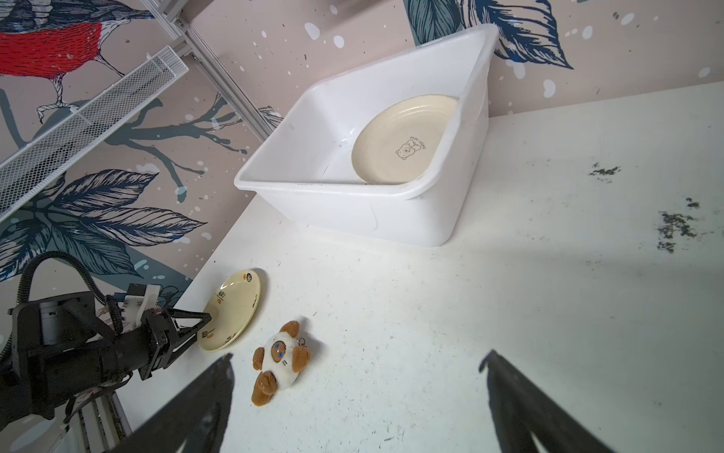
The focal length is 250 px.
lateral correction for the brown-and-white panda toy ... left: 103 mm
required lateral move for the cream plate @ (396,145) ... right
the brown-and-white panda toy along-axis offset from fingertips ... 170 mm
